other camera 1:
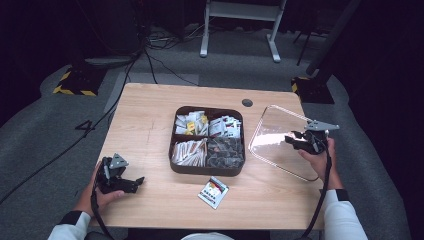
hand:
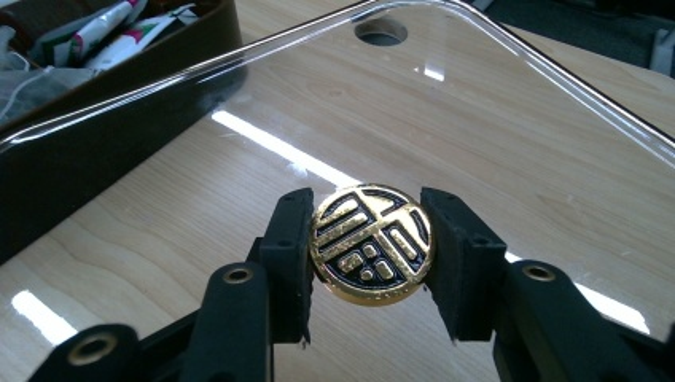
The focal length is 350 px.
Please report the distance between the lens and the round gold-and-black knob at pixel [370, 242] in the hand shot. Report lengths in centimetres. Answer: Around 8.7 cm
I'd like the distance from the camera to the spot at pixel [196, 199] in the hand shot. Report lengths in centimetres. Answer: Around 20.6 cm
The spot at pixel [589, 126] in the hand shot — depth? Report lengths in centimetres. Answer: Around 25.4 cm
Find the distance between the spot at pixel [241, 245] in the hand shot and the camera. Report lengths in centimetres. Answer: Around 19.0 cm
